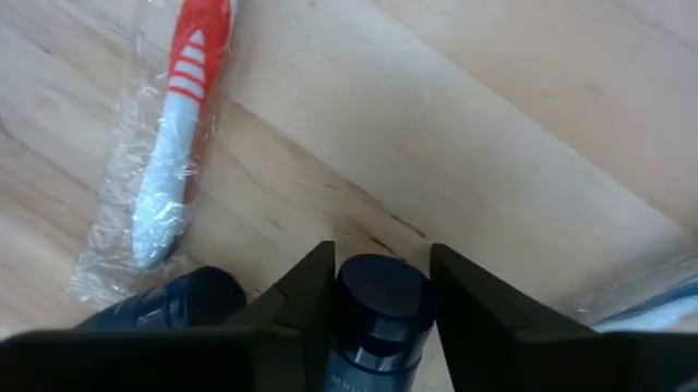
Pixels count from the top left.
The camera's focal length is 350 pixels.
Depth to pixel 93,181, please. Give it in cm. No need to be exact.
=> 12 centimeters
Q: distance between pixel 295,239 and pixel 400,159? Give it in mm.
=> 41 millimeters
